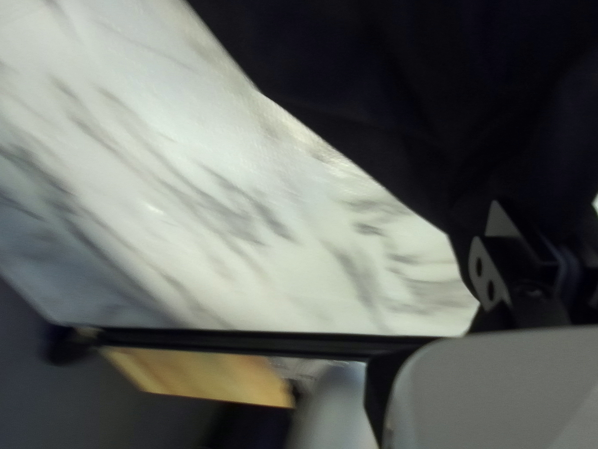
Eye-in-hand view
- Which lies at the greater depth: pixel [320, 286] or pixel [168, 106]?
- pixel [320, 286]
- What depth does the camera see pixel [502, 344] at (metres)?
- around 0.072 m
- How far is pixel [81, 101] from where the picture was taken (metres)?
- around 0.326 m
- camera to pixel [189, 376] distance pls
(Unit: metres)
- around 0.598 m
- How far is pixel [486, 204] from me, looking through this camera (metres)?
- around 0.173 m
